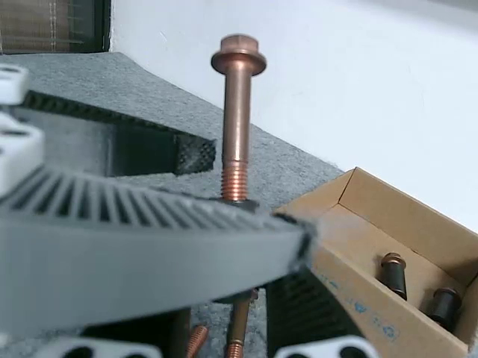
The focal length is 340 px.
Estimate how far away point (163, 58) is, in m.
0.619
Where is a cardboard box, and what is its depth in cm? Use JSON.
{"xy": [367, 219], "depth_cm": 37.1}
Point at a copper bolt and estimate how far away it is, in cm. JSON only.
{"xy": [237, 60], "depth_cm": 10.7}
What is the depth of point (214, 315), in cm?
23.1
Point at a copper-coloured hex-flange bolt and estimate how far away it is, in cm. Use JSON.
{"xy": [392, 275], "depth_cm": 28.3}
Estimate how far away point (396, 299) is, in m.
0.214
